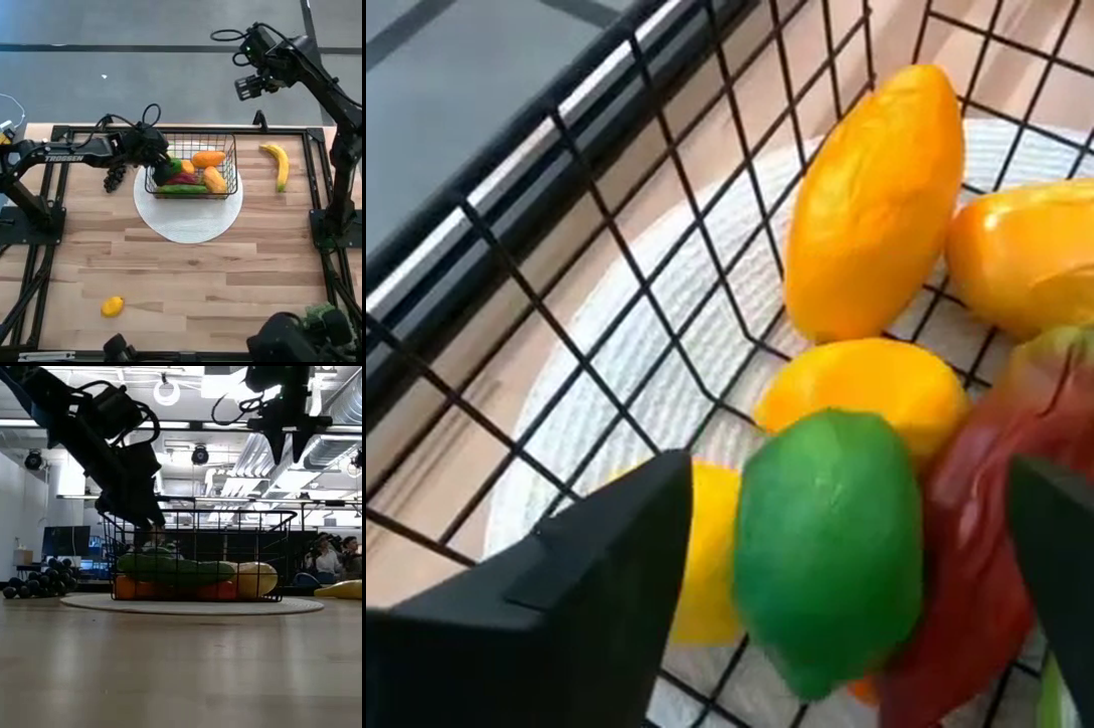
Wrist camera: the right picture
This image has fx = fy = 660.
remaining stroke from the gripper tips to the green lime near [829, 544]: 0.03 m
